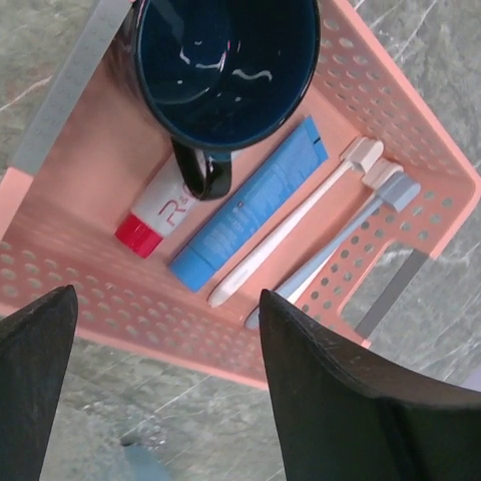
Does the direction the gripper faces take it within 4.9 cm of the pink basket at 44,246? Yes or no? no
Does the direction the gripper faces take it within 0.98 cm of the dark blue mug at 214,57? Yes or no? no
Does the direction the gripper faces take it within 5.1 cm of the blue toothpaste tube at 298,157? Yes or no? no
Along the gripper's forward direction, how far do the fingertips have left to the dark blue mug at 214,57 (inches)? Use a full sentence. The along-axis distance from the fingertips to the dark blue mug at 214,57 works out to 6.5 in.
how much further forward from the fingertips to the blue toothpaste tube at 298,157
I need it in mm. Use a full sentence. The fingertips would draw level with the blue toothpaste tube at 298,157 after a forward move of 169 mm.
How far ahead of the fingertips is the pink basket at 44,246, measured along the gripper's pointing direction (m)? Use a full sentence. In the pointing direction, the distance still to close between the jaws and the pink basket at 44,246 is 0.089 m.
